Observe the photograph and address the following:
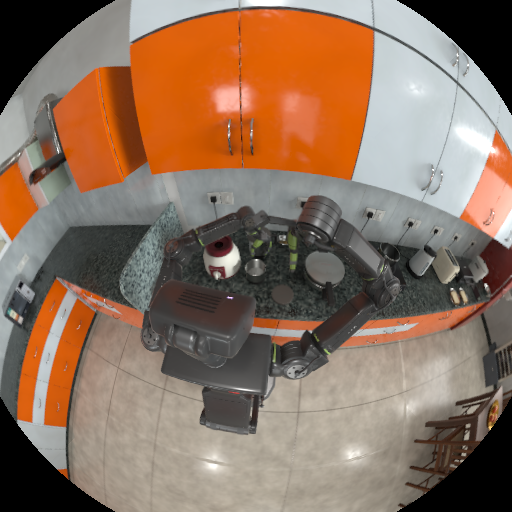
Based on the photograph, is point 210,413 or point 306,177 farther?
point 306,177

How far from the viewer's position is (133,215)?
1201 mm

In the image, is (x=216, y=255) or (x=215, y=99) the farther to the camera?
(x=216, y=255)

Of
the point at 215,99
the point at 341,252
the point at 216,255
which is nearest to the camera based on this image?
the point at 341,252

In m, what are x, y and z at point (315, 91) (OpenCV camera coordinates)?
(0.176, -0.486, 0.336)

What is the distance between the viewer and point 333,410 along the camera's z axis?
39.63 inches

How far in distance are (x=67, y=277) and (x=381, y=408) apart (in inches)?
122.18

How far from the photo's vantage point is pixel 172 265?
0.560m

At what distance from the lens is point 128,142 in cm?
57.5

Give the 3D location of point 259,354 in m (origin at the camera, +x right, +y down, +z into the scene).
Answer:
(0.009, 0.246, 0.392)

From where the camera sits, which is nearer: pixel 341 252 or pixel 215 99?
pixel 341 252

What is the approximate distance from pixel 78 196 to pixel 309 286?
7.191 feet

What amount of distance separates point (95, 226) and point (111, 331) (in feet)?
3.934

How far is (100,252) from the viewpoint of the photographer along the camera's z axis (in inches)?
42.05

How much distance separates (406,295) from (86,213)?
287.3cm

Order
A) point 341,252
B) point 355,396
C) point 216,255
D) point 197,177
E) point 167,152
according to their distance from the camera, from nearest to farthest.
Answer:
point 341,252 → point 167,152 → point 216,255 → point 197,177 → point 355,396

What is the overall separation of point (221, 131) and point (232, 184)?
493 mm

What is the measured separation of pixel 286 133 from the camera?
460 mm

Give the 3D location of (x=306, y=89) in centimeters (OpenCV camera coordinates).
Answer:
(14.8, -48.9, 33.6)

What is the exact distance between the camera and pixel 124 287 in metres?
0.684

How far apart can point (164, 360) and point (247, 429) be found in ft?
2.052

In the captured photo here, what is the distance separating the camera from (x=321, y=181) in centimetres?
88.0

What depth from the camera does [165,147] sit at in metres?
0.512
